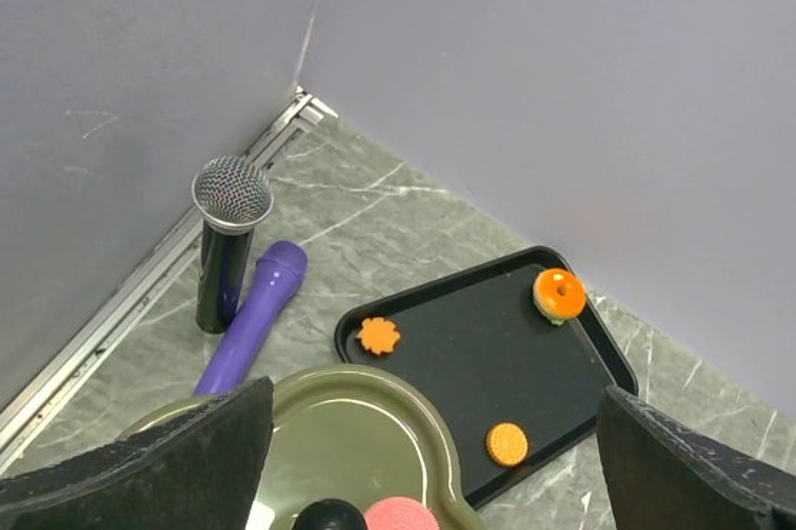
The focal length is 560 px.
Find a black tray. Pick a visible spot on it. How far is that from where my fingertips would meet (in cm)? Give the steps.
Where the fingertips would meet: at (433, 394), depth ≈ 14.9 cm
Black tray: at (478, 349), depth ≈ 66.2 cm
Forward = object depth - fingertip depth = 66.2 - 14.9 = 51.3 cm
Right of the fingertips ≈ 3.3 cm
Down from the fingertips ≈ 0.8 cm
Distance = √(forward² + right² + down²) = √(51.3² + 3.3² + 0.8²) = 51.4 cm
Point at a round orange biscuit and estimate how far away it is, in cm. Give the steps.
Position in the image: (506, 442)
Edges: (497, 424), (517, 464)
Size in pixels = √((517 - 497)² + (464 - 424)²) = 45 px
Physical size ≈ 4.8 cm
Depth = focal length × physical size / size in pixels = 560 × 4.8 / 45 = 59.7 cm
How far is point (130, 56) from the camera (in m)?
0.371
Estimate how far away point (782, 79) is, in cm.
51.7
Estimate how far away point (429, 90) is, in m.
0.657
